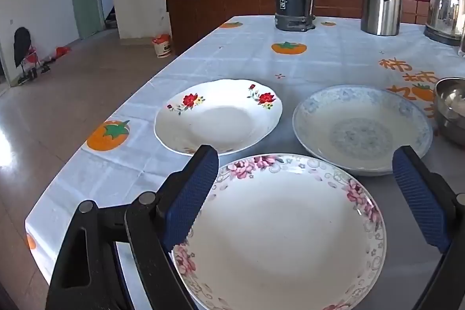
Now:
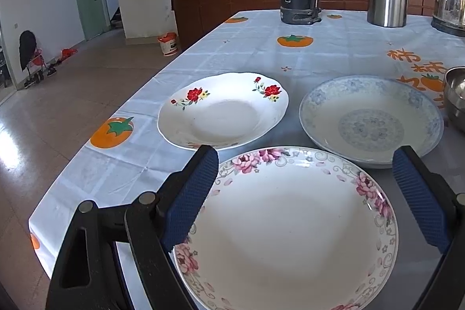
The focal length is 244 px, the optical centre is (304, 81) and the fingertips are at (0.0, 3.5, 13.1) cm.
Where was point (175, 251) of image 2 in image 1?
[174, 253]
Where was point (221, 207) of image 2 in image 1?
[217, 211]
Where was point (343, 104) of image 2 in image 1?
[335, 113]
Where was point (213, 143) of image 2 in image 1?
[212, 145]
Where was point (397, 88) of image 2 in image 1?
[388, 98]
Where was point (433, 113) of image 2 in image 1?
[423, 123]
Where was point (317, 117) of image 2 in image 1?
[310, 126]
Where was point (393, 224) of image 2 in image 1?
[382, 229]
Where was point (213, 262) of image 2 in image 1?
[210, 263]
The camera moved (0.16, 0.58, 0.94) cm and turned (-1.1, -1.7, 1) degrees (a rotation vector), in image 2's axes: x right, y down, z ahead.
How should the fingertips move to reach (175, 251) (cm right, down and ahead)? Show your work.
Match in image 1: (174, 253)
Lens distortion: too large to triangulate
Estimated depth ≈ 12.5 cm
Right of the camera ≈ -9.3 cm
Down from the camera ≈ 12.3 cm
From the fingertips = (right, down, depth) - fingertips = (-9.3, 12.3, 12.5) - (0.0, 3.5, 13.1) = (-9.3, 8.8, -0.6) cm
Is that point where the fingertips would close? no
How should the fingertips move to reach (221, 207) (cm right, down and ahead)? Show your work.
Match in image 1: (217, 211)
Lens distortion: too large to triangulate
Estimated depth ≈ 18.8 cm
Right of the camera ≈ -7.4 cm
Down from the camera ≈ 11.4 cm
From the fingertips = (right, down, depth) - fingertips = (-7.4, 11.4, 18.8) - (0.0, 3.5, 13.1) = (-7.4, 7.9, 5.7) cm
Is that point where the fingertips would close? no
